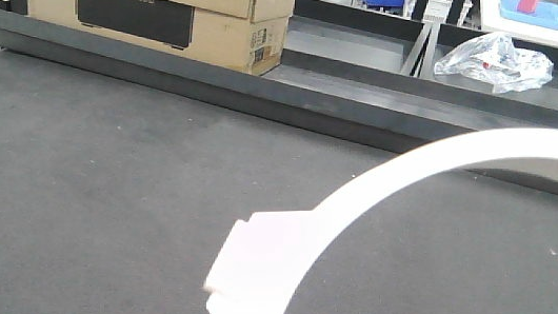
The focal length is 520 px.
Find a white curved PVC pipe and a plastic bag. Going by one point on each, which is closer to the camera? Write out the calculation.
White curved PVC pipe: at (268, 252), depth ≈ 12.3 cm
Plastic bag: at (489, 59), depth ≈ 155.5 cm
Comparison: 12.3 < 155.5
Closer: white curved PVC pipe
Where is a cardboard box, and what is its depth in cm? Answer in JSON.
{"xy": [239, 43], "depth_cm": 96.2}
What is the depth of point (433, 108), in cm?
109.1
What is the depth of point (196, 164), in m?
0.849
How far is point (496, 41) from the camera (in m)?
1.582
